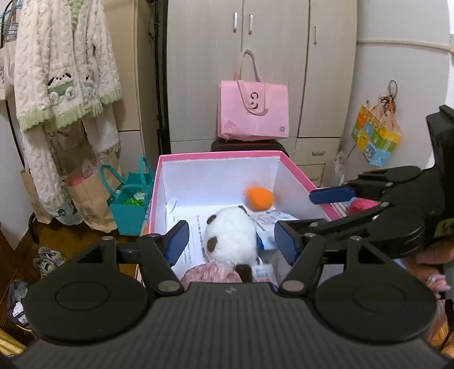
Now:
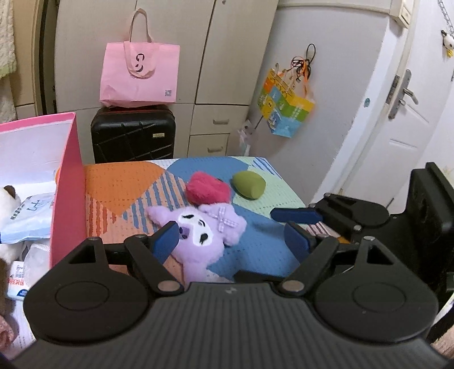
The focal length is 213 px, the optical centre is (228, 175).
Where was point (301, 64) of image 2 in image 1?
[386, 100]
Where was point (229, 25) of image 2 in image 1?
[322, 65]
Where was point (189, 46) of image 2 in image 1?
[292, 85]
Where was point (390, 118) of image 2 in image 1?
out of view
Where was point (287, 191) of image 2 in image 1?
hidden
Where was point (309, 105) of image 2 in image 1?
[397, 138]
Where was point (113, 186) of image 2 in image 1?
hidden
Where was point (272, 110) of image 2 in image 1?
[367, 143]
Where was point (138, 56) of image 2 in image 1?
[252, 94]
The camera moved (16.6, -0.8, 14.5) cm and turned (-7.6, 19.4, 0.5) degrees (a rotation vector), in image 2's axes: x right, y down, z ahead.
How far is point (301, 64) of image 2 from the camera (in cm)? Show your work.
In image 1: (386, 100)
Lens distortion: too large to triangulate
Depth by eye ≈ 76.9 cm
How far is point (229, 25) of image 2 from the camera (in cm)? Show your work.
In image 1: (322, 65)
Lens distortion: too large to triangulate
Depth by eye ≈ 83.9 cm
